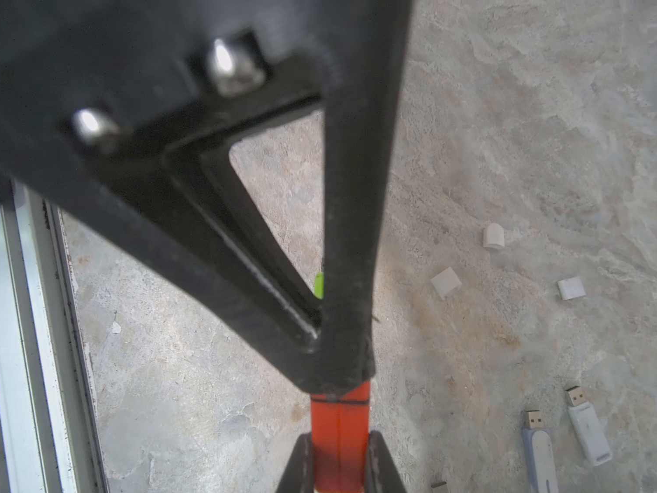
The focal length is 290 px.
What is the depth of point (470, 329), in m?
0.246
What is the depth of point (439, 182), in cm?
27.2
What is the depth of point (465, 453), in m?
0.226
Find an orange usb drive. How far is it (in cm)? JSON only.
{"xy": [338, 417], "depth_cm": 8.3}
